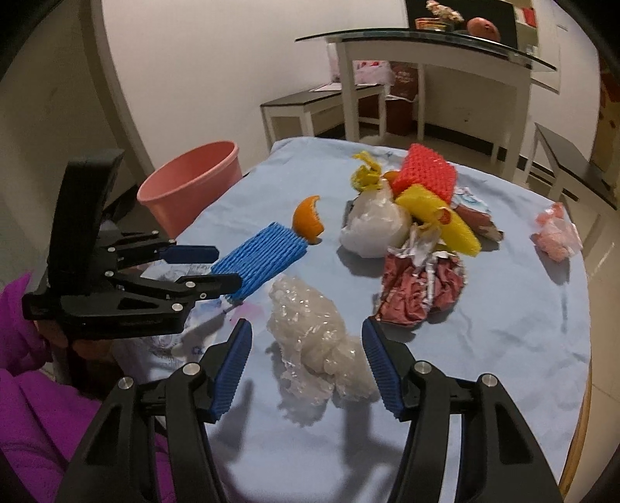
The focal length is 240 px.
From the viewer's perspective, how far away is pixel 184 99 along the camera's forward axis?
0.739 metres

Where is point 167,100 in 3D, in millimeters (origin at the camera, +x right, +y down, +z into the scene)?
(-581, -672, 683)

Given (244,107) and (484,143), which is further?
(484,143)

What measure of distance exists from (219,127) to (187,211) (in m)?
0.840

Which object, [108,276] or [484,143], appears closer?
[108,276]

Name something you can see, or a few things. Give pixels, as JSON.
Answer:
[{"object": "red foam net", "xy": [426, 174]}]

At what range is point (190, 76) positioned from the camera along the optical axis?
0.693 m

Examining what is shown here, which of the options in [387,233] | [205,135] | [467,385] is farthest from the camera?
[205,135]

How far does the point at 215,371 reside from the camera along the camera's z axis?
0.074m

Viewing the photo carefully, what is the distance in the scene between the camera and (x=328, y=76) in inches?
49.98

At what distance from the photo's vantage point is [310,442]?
0.392ft

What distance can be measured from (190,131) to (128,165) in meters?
1.237

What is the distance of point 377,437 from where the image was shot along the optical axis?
0.115m

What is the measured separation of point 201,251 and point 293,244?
0.090 m

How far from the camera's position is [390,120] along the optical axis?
1.497 meters

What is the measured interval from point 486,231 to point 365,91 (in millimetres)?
1399

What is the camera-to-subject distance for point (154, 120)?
0.688 meters

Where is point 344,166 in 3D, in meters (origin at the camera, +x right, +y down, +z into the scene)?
(0.054, -0.145, 0.338)
